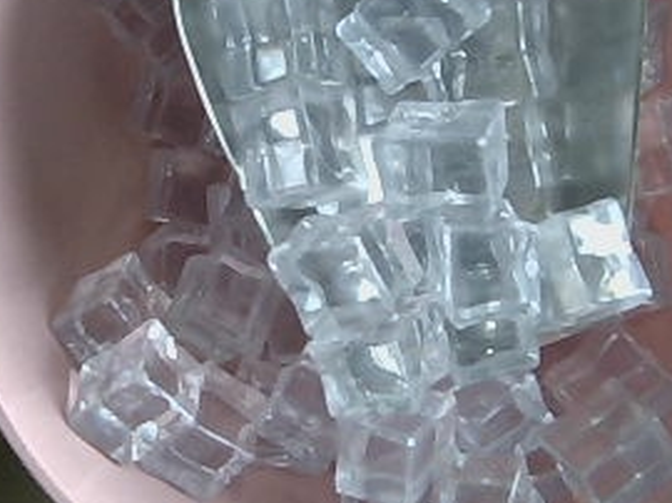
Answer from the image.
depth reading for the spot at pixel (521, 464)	27.4 cm
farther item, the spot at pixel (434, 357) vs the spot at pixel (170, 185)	the spot at pixel (170, 185)
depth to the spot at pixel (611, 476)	27.7 cm
